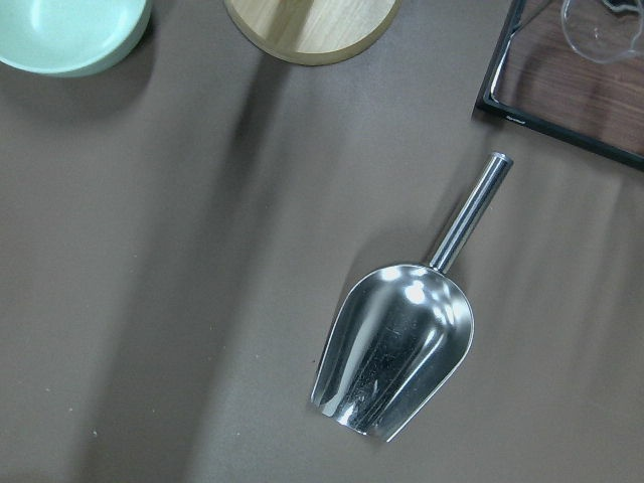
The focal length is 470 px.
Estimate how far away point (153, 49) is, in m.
0.370
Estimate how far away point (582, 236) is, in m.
0.384
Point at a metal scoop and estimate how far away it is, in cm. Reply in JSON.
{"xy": [400, 332], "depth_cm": 35.5}
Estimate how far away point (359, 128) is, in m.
0.377
